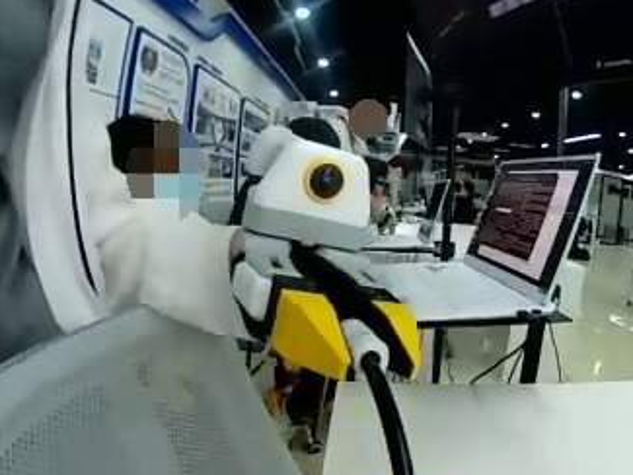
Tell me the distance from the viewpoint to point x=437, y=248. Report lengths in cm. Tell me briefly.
Approximately 145 cm.

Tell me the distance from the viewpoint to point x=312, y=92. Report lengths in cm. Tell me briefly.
Approximately 489 cm.

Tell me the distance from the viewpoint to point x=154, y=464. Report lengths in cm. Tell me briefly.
Approximately 23 cm.

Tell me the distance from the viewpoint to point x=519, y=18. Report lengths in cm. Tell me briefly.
Approximately 57 cm.

